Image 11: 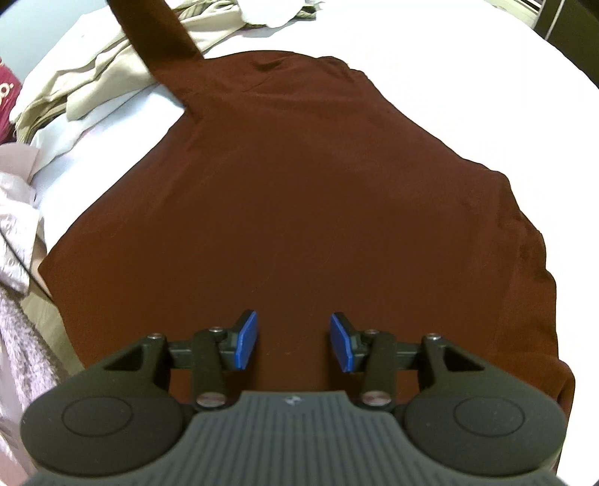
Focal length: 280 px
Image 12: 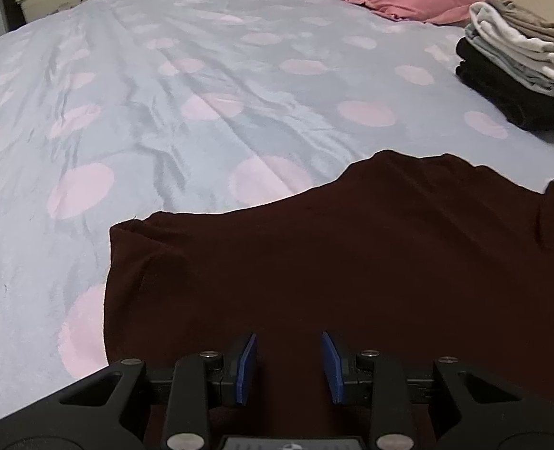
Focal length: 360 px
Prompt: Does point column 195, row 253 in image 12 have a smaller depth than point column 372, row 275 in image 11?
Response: Nope.

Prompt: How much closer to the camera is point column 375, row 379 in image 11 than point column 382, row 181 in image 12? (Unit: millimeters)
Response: 227 millimetres.

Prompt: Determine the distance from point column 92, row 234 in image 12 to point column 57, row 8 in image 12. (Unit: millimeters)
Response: 2285 millimetres.

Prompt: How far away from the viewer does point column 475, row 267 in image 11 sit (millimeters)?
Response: 195 millimetres.

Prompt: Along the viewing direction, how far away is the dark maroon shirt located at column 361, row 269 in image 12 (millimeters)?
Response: 237 millimetres.

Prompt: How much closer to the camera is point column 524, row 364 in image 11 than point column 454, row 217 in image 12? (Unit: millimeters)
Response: 104 millimetres.

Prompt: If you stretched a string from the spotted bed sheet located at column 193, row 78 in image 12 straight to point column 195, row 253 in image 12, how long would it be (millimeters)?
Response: 312 millimetres.

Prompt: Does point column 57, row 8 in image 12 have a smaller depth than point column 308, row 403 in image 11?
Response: Nope.

